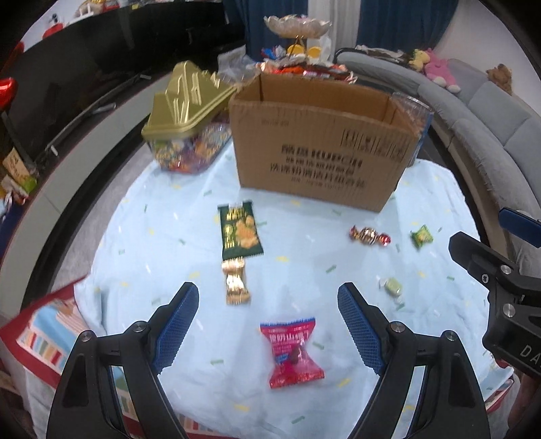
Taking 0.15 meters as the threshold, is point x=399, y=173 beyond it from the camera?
Yes.

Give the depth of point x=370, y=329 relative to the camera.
0.071 meters.

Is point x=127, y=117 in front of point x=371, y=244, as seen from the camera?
No.

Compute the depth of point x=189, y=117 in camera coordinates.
0.280 meters.

